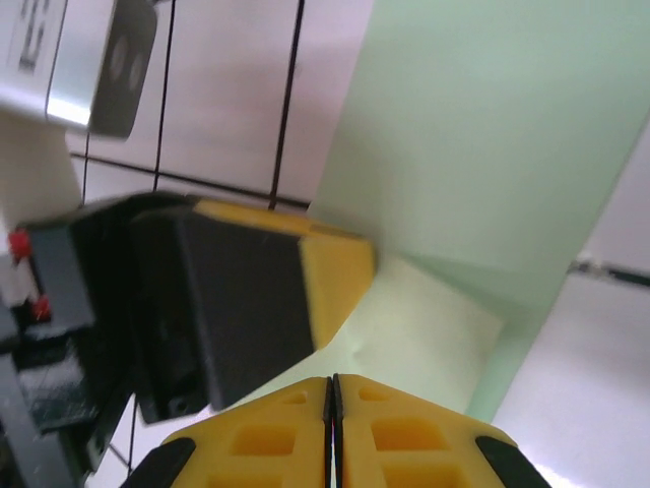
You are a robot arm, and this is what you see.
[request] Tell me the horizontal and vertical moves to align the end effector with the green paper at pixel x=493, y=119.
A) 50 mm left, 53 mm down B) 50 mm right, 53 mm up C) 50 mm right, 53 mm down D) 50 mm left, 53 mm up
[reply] B
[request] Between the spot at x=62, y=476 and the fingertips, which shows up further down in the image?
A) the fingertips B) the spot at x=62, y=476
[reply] B
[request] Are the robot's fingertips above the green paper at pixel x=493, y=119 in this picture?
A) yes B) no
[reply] B
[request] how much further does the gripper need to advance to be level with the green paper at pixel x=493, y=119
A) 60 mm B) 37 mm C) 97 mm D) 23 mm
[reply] A
